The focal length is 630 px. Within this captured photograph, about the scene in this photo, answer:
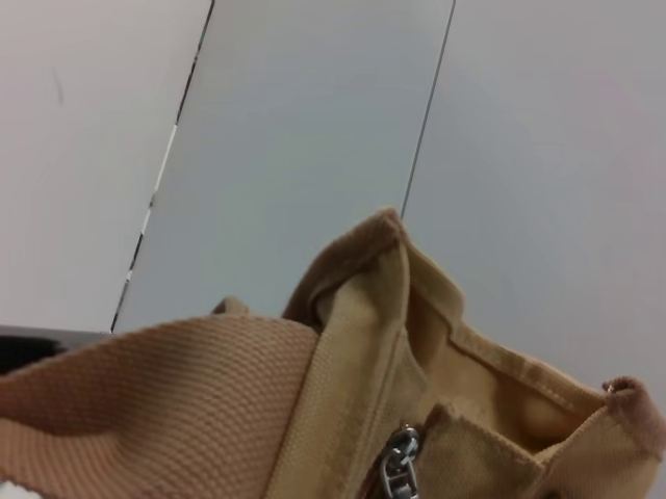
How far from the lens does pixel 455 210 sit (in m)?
0.622

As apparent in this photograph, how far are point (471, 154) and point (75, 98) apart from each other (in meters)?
0.457

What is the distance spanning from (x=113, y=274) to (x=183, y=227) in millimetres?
116

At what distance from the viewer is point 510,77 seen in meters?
0.630

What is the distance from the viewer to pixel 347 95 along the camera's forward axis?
0.709m

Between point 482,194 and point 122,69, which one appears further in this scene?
point 122,69

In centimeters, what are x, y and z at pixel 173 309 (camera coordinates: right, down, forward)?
(-20.3, 7.1, 76.8)

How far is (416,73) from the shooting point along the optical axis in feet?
2.214

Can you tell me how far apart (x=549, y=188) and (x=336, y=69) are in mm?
283

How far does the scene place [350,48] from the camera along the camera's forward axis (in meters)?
0.721

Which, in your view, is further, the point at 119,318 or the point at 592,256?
the point at 119,318

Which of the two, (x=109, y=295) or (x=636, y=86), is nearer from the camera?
(x=636, y=86)

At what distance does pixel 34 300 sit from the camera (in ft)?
2.427

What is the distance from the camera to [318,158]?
2.320 feet

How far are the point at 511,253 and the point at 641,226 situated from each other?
111mm

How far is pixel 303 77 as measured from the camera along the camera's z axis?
74.5 centimetres

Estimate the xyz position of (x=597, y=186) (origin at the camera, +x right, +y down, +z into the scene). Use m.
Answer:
(0.232, -0.058, 0.573)

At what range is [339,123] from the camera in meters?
0.705

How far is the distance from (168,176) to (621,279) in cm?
55.5

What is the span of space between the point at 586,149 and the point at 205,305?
0.445m

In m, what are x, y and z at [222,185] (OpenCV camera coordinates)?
(-0.145, -0.080, 0.773)
